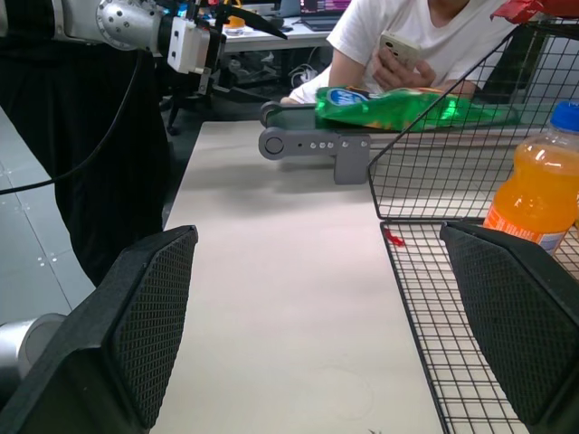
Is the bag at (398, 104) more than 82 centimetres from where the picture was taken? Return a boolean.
false
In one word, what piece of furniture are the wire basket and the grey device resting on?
Table
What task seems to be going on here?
A robot seems to be handling packaged snacks and drinks around a small conveyor and a wire basket.
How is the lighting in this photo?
Bright and fairly even indoors
